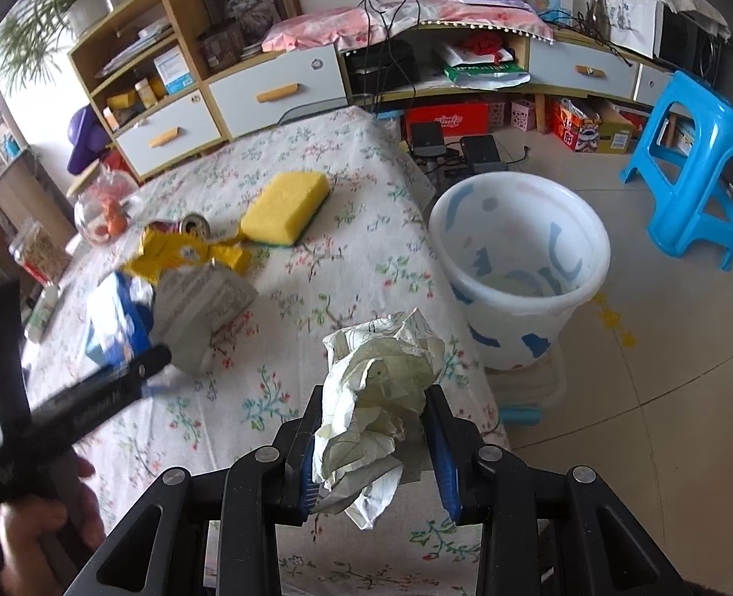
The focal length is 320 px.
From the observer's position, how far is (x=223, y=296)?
25.1cm

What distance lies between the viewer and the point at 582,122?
733mm

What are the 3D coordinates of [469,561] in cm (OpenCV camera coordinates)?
(6.1, 15.9, 13.6)

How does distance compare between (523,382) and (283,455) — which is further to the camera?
(523,382)

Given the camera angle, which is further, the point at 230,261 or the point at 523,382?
the point at 523,382

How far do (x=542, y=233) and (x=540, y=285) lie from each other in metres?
0.09

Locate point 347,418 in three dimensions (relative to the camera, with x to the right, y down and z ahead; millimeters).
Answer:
(-5, 30, 75)

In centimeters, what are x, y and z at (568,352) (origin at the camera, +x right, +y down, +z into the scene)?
(36.8, 9.6, 49.3)

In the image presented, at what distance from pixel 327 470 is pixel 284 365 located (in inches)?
6.42

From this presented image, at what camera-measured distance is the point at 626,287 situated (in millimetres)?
535

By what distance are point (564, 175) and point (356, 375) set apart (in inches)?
38.69

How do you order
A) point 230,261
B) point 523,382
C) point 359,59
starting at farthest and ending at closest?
point 359,59, point 523,382, point 230,261

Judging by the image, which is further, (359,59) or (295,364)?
(359,59)

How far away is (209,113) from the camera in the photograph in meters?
0.74

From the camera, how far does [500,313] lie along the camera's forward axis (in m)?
0.25

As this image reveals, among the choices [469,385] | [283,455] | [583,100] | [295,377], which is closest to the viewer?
[283,455]

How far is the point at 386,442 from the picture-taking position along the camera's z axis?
0.08 meters

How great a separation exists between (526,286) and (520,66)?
0.77m

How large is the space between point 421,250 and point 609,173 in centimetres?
95.6

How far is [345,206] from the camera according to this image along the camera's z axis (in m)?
0.32

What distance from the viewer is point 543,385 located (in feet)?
1.17

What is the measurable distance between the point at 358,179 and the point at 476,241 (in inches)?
6.85

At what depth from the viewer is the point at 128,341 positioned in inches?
7.57
